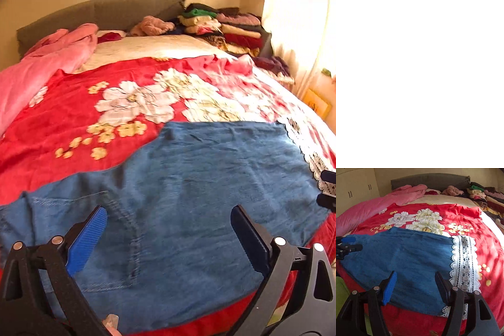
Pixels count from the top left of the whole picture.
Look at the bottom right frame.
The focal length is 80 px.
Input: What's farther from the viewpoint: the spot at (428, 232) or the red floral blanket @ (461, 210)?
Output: the red floral blanket @ (461, 210)
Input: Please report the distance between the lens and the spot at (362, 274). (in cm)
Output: around 17.1 cm
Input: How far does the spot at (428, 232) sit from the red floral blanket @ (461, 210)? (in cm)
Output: around 32.5 cm
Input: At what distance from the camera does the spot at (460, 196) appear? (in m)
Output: around 1.121 m
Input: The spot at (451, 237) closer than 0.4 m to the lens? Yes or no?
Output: yes
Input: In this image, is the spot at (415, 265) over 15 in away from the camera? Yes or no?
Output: no
